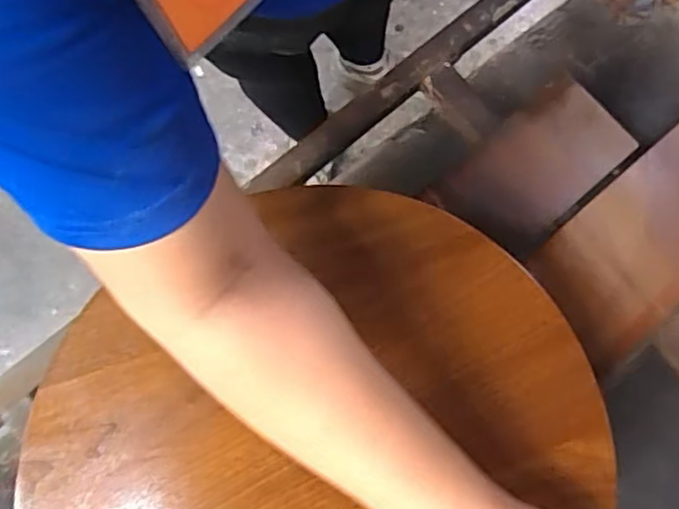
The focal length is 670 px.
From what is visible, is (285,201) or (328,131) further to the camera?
(328,131)

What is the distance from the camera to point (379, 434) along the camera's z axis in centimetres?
40.2

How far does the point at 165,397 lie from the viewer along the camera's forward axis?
1.628 feet

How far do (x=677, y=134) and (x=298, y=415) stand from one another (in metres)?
0.465

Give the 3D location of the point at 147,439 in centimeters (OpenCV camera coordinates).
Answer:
(-13.2, 12.7, 49.5)

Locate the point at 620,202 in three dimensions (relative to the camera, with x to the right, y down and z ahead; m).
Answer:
(0.263, -0.050, 0.607)

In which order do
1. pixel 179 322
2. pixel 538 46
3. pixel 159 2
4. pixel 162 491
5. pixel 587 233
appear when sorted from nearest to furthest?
1. pixel 159 2
2. pixel 179 322
3. pixel 162 491
4. pixel 587 233
5. pixel 538 46

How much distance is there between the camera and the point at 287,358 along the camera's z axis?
0.381 m

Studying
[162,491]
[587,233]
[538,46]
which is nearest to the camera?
[162,491]

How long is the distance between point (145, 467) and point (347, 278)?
19.1cm

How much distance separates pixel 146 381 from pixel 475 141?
0.368 metres

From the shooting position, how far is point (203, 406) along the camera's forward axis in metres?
0.496

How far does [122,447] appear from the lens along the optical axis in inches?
19.45

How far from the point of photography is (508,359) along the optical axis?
19.32 inches

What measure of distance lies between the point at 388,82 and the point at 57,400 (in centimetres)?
39.9

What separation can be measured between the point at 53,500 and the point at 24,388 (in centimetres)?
16.7

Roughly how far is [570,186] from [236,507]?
0.396 metres

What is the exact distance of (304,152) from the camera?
2.109ft

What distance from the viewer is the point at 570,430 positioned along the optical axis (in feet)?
1.582

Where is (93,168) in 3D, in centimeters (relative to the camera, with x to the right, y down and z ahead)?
(-10.1, -3.6, 28.2)

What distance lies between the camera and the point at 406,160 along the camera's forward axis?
0.985 metres

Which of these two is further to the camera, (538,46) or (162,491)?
(538,46)

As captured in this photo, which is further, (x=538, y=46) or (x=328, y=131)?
(x=538, y=46)
